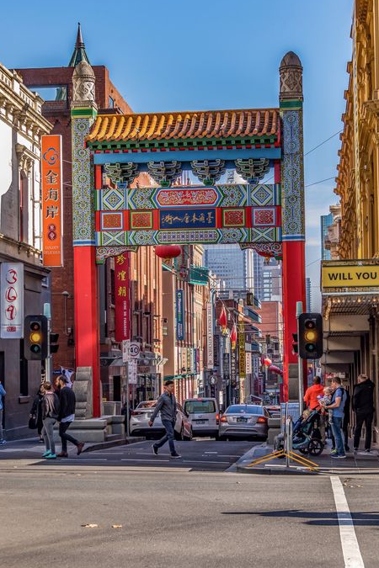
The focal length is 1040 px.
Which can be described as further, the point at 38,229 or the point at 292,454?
the point at 38,229

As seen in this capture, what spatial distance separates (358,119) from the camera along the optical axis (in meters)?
28.9

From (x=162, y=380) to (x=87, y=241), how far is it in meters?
43.2

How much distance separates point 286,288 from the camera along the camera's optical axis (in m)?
28.4

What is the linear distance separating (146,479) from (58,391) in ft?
18.8

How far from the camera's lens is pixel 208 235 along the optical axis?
94.8ft

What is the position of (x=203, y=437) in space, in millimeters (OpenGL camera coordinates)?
(524, -5808, -39348)

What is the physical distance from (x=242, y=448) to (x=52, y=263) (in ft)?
29.3

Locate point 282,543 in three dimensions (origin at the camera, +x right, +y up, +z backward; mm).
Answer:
(919, -2560, -10299)

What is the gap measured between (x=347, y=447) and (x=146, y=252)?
140 ft

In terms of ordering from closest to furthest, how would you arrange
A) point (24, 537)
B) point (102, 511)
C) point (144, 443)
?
1. point (24, 537)
2. point (102, 511)
3. point (144, 443)

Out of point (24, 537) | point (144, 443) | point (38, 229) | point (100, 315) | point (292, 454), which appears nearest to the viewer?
point (24, 537)

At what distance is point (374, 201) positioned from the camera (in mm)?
27199

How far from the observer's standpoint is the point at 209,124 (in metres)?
29.9

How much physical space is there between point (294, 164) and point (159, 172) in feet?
12.5

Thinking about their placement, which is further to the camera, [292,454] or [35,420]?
[35,420]

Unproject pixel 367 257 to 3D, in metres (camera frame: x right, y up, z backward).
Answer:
(5.01, 0.76, -29.36)

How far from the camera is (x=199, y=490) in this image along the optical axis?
15275 millimetres

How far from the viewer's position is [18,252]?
110 ft

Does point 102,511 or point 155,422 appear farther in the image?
point 155,422

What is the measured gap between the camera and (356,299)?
73.4 feet

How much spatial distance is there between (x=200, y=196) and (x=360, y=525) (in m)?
18.3

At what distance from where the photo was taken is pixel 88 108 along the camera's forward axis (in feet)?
98.6
